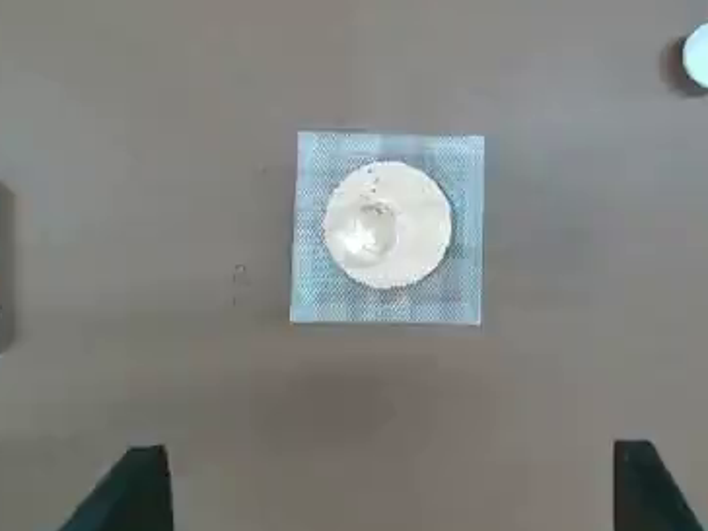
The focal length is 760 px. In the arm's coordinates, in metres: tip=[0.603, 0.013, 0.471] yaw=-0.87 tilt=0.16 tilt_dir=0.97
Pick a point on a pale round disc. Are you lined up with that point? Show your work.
Pale round disc: pixel (388, 214)
Where the gripper would land: (451, 285)
Gap right in the picture ≈ -0.040 m
Gap up in the picture ≈ 0.047 m
Picture right, in the arm's axes = (cos(yaw), sin(yaw)) = (cos(-0.87), sin(-0.87)) = (0.645, -0.764)
Picture up, in the arm's axes = (-sin(yaw), cos(yaw)) = (0.764, 0.645)
Move = gap right × picture right + gap up × picture up = -0.040 × (0.645, -0.764) + 0.047 × (0.764, 0.645) = (0.010, 0.061) m
New position = tip + move = (0.603, 0.013) + (0.010, 0.061) = (0.613, 0.074) m
Length of the move = √(0.010² + 0.061²) = 0.062 m
Lined up (within 0.02 m)? 0.062 ≥ 0.02, so no
